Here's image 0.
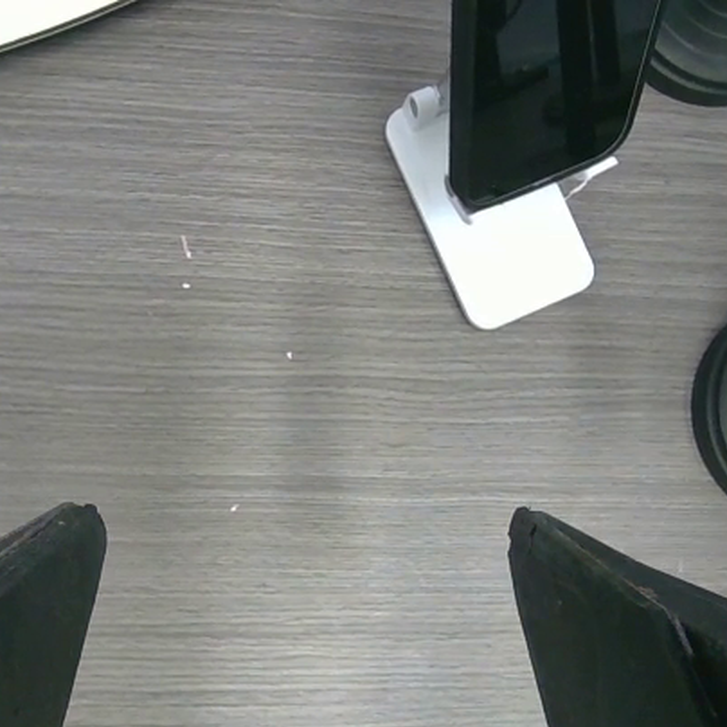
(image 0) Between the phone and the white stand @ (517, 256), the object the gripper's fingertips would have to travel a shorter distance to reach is the phone.
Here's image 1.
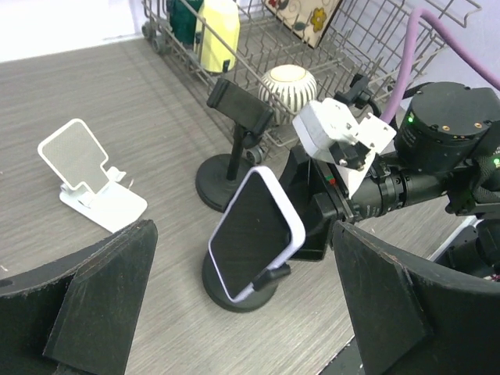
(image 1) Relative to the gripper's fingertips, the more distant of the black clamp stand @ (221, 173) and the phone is the black clamp stand.
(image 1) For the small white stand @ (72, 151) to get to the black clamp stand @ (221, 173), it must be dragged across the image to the right.
